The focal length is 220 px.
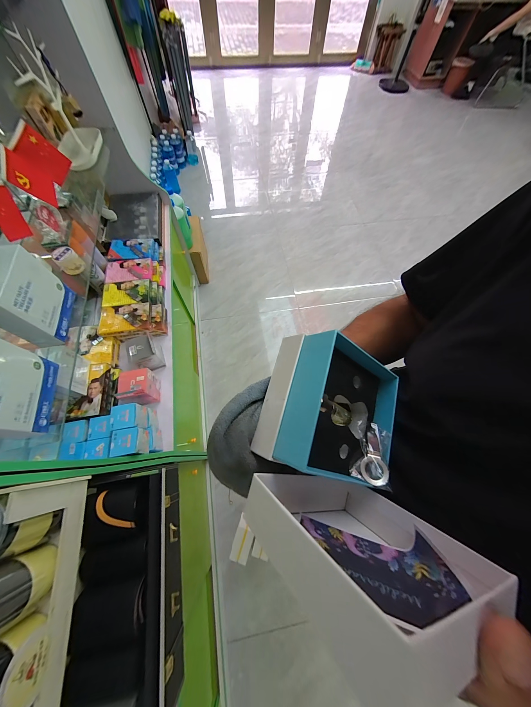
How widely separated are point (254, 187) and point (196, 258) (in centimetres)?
137.6

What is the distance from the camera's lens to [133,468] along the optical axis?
54.0 cm

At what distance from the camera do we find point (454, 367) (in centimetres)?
20.2

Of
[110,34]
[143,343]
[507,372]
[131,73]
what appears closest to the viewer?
[507,372]

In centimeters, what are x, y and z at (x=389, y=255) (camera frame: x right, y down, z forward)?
(100.0, -79.2, 180.5)

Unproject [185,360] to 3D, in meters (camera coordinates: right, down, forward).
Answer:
(-0.547, 0.047, 1.532)

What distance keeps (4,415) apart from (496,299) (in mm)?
633

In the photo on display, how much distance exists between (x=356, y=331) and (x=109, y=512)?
0.56m

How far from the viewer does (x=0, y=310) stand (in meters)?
0.37

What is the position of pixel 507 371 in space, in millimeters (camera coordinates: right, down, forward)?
(181, 13, 168)

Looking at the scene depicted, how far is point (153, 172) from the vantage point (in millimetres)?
1737

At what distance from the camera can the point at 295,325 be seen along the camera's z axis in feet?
5.28

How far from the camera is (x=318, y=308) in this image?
1633 mm

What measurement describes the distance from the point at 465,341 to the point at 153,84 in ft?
9.61

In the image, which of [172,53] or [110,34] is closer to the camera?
[110,34]

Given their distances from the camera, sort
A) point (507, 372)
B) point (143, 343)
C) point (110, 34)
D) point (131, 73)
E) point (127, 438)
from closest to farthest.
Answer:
point (507, 372)
point (127, 438)
point (143, 343)
point (110, 34)
point (131, 73)

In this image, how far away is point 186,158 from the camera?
2099mm

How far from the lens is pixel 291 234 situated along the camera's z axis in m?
1.86

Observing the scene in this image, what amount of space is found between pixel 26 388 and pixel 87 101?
96.1 centimetres

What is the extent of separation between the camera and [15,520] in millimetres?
264

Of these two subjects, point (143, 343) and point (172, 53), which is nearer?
point (143, 343)

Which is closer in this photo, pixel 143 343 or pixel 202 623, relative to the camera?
pixel 143 343

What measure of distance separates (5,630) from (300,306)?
1.63 m
